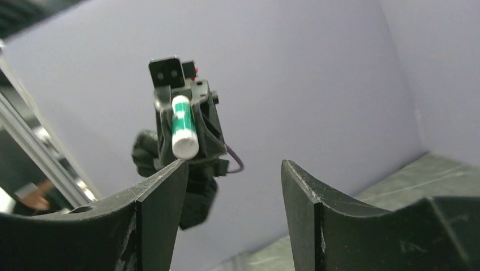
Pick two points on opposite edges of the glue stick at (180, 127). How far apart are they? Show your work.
Physical span: about 1.8 cm
Edges: (172, 127), (195, 127)
Span in the image = 195 - 172 = 23 px
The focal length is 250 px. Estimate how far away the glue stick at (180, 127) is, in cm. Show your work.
Distance = focal length * physical span / span in the image = 250 * 1.8 / 23 = 19.6 cm
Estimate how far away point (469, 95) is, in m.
0.607
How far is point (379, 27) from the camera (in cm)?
73.5
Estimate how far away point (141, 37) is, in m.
0.671
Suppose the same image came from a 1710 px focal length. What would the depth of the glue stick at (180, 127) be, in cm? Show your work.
Distance = focal length * physical span / span in the image = 1710 * 1.8 / 23 = 133.8 cm
